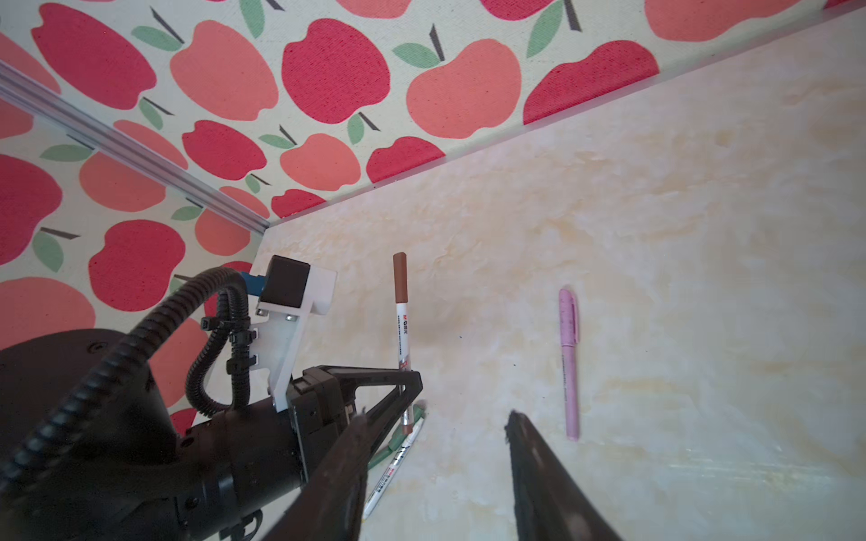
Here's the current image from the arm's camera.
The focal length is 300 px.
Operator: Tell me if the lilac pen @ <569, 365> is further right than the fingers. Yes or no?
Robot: Yes.
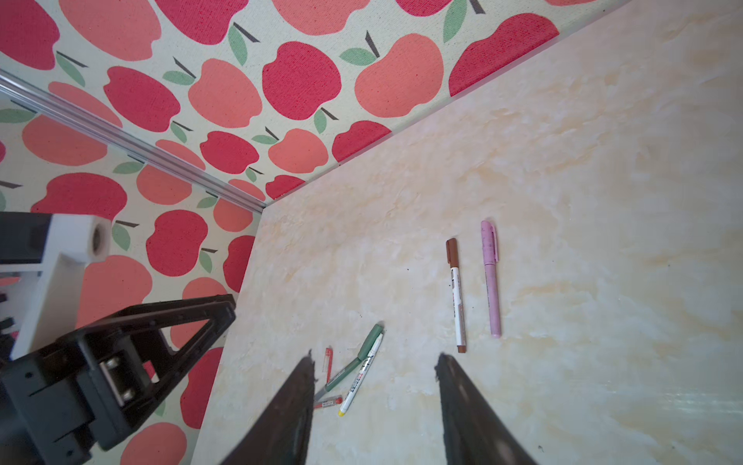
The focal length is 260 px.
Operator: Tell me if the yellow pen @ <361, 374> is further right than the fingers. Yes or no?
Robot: No.
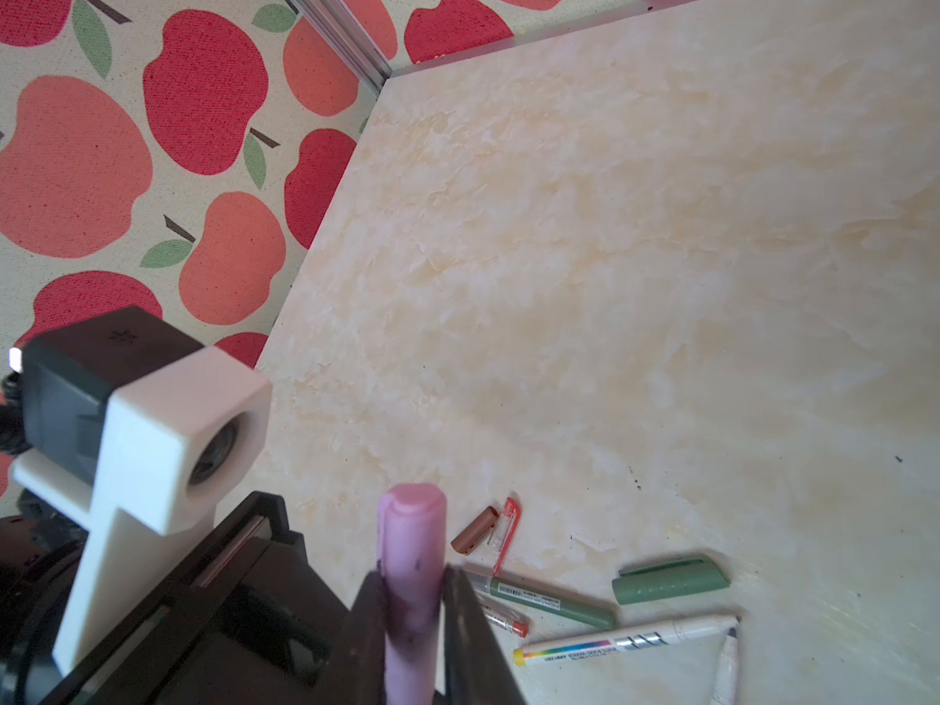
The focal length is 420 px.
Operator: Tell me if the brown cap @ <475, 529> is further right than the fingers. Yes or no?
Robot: Yes.
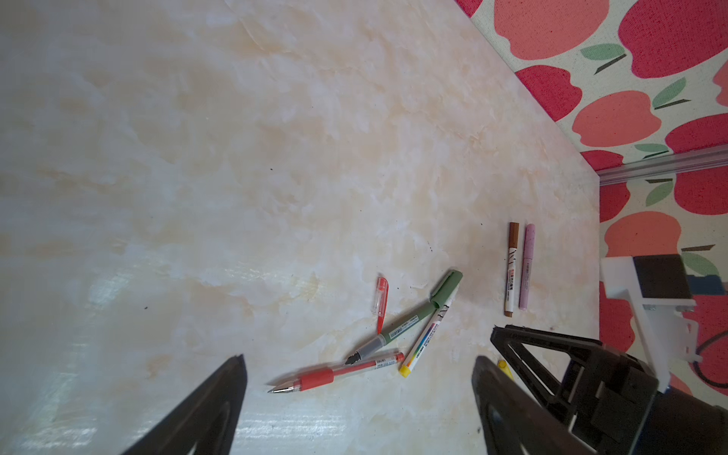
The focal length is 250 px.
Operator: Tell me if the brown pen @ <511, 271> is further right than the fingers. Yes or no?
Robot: Yes.
